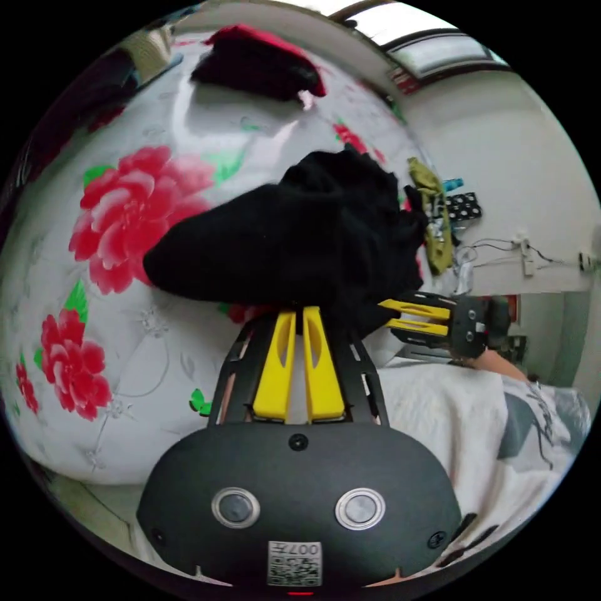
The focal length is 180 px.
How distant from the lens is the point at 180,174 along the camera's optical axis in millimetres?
175

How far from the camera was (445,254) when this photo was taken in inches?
30.59

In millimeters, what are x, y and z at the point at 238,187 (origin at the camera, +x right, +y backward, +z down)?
(-99, -225, -182)

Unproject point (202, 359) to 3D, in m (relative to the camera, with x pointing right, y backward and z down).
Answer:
(-0.128, -0.197, 0.068)

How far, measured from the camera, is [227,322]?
0.218 m

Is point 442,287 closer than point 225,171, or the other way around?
point 225,171

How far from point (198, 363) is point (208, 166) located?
286 millimetres

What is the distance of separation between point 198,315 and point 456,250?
73.65 inches

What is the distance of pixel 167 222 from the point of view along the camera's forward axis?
17.3 centimetres

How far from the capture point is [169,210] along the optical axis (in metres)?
0.173

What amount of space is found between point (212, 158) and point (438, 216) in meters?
1.111

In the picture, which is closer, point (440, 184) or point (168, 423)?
point (168, 423)

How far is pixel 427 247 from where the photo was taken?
643mm

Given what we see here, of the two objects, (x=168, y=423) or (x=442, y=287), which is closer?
(x=168, y=423)

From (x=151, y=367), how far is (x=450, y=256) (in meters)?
1.305

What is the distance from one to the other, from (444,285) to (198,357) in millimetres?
1102

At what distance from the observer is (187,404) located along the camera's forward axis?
0.177 meters

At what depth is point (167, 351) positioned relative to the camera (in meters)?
0.174

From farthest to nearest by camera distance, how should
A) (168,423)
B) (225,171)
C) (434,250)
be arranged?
(434,250) > (225,171) > (168,423)

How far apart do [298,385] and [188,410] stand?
0.526 feet

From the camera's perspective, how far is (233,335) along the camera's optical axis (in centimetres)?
22.2

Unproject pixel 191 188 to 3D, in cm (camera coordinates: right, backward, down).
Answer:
(-15.8, -18.6, -16.7)

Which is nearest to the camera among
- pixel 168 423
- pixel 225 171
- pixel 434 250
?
pixel 168 423
